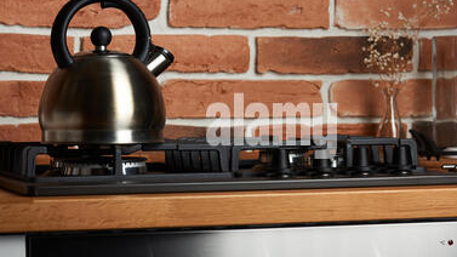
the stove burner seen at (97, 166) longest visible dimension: 0.4 feet
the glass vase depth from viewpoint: 5.9 feet
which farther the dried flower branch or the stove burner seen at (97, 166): the dried flower branch
